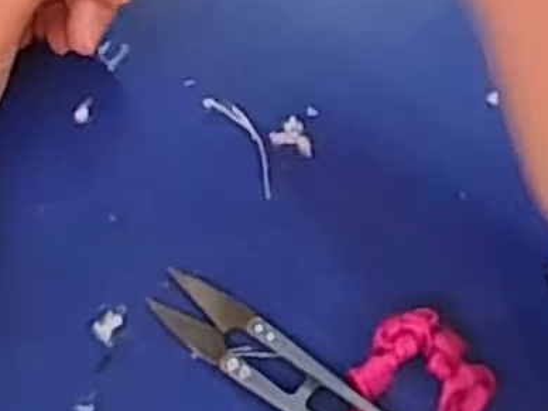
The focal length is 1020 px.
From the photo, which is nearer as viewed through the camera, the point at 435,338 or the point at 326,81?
the point at 435,338

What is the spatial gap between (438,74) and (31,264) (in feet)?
0.591

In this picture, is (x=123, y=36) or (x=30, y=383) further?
(x=123, y=36)

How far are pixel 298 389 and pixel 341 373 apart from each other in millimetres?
17

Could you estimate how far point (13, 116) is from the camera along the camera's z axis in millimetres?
398

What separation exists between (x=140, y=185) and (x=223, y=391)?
84 mm

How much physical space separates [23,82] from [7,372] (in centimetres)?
11.4

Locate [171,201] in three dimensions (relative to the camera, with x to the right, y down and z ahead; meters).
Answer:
(-0.039, -0.002, 0.395)

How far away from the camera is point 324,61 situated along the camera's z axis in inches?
16.65

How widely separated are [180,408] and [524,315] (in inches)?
5.00

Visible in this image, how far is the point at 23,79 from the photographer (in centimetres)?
40.2

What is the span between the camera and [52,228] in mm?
388

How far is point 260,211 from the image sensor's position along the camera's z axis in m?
0.396

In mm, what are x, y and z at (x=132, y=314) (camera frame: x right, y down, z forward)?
(-52, 40, 380)

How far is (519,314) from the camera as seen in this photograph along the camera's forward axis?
1.256 feet

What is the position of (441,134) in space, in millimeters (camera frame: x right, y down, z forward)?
(66, -28, 415)

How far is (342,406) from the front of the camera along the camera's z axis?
37.2cm

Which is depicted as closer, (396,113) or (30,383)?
(30,383)

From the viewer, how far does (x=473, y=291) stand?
1.275 ft

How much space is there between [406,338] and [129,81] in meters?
0.146

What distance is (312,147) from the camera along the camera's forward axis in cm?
40.3
